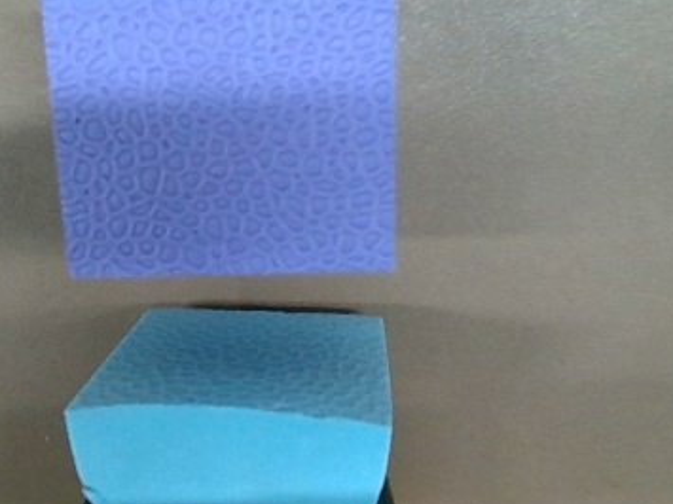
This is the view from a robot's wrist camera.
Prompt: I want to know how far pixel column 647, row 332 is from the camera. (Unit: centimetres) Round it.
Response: 20 cm

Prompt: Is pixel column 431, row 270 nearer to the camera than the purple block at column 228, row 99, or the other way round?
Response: the purple block at column 228, row 99

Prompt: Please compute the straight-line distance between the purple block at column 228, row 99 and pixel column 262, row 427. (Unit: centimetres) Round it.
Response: 6 cm

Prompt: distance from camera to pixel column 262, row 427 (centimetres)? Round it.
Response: 13 cm

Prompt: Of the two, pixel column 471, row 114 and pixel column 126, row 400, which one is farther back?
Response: pixel column 471, row 114

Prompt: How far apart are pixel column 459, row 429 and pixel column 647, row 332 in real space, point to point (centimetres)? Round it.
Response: 6 cm

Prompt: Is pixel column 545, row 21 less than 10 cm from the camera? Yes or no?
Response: no

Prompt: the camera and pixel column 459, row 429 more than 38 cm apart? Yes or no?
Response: no

